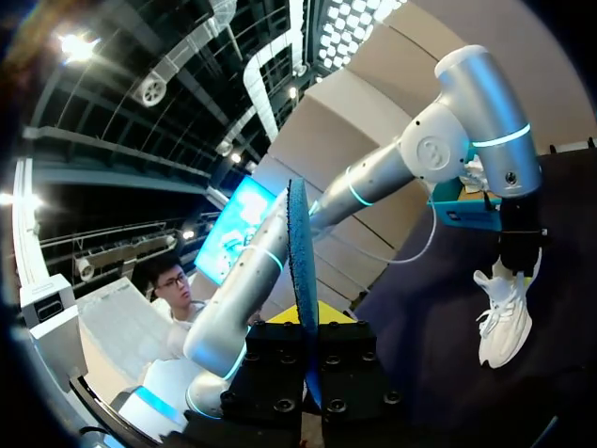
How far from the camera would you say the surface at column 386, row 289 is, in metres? 0.783 m
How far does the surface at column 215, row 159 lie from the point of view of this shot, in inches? 271.2 in
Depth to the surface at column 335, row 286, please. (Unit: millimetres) 2041 mm
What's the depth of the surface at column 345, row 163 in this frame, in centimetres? 171.7 cm
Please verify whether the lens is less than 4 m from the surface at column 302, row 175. Yes
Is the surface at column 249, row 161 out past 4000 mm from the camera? Yes
